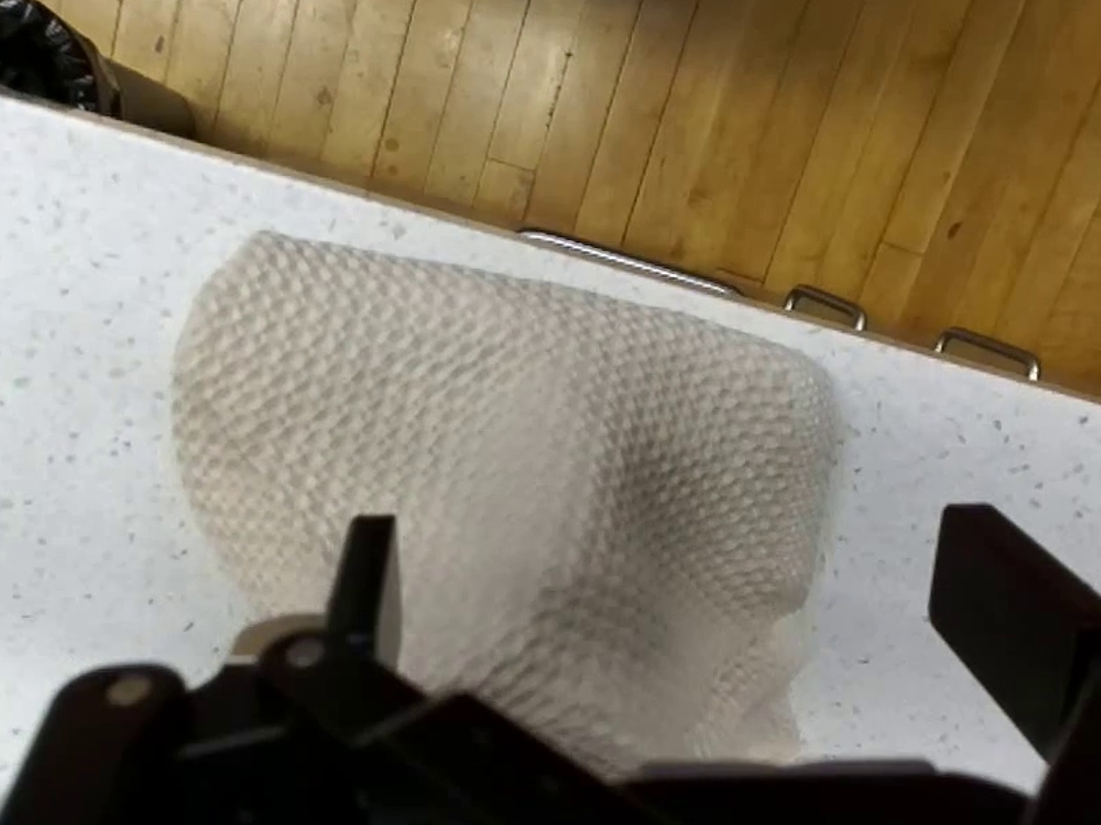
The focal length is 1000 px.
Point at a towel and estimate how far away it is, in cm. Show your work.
Position in the image: (588, 437)
Edges: (177, 455), (813, 573)
Size in the image = sqrt((813 - 177)^2 + (573 - 455)^2) = 647 px
Real size ≈ 19.2 cm
Distance from the camera = focal length * real size / size in the image = 1000 * 19.2 / 647 = 29.7 cm
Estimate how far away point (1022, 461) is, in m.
0.308
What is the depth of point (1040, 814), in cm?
8.1
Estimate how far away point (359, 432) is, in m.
0.275
